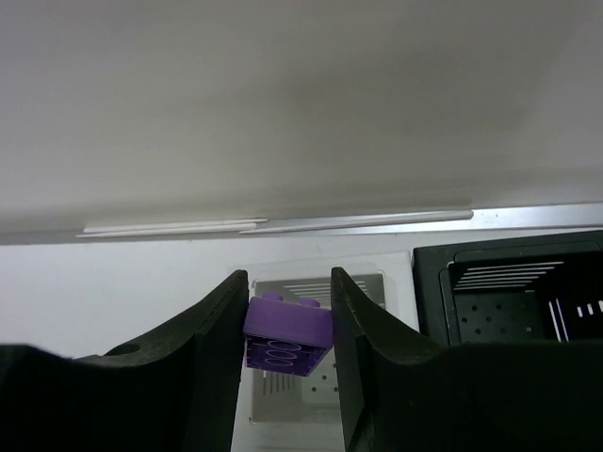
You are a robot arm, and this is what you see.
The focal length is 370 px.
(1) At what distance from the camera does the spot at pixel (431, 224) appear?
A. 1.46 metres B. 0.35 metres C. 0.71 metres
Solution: B.
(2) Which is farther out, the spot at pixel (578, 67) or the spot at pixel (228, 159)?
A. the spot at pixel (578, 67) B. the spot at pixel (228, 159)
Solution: B.
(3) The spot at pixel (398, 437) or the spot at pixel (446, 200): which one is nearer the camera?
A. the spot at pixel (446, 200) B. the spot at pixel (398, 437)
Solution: B.
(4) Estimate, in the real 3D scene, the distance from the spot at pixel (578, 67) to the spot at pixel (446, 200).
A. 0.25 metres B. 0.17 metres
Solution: B.
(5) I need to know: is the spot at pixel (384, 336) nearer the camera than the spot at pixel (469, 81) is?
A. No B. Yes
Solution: B.
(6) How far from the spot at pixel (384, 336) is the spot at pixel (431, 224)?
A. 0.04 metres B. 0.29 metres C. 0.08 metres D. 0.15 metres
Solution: B.
